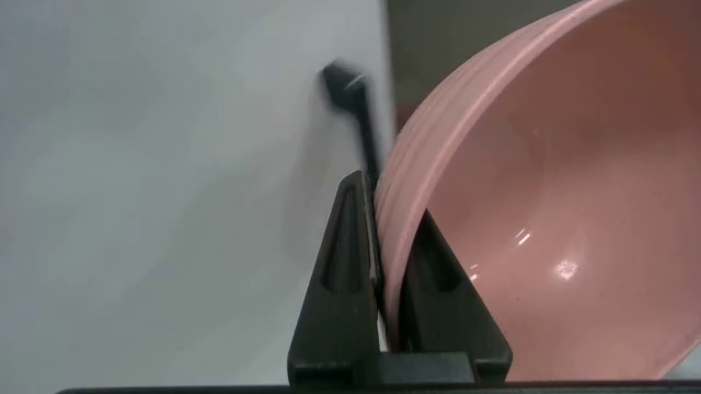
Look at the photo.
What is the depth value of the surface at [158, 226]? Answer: about 13.4 cm
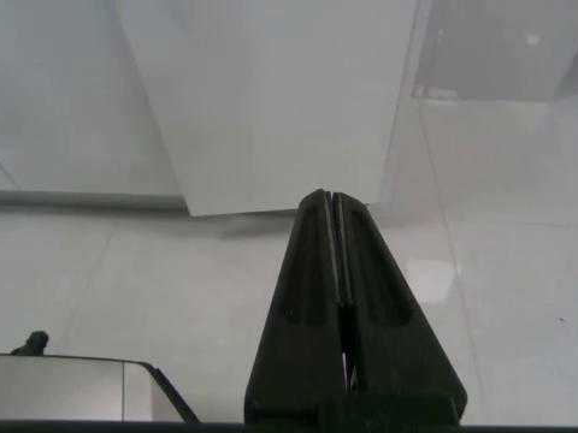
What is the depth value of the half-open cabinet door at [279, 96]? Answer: about 65.0 cm
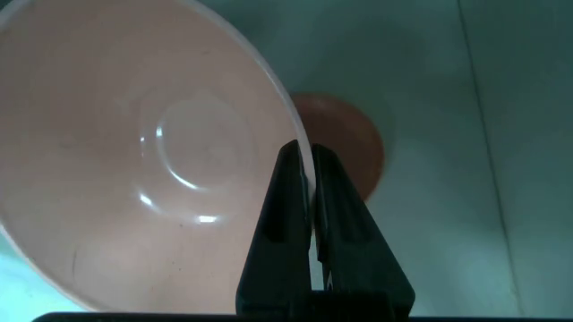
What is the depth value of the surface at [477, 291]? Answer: about 20.6 cm
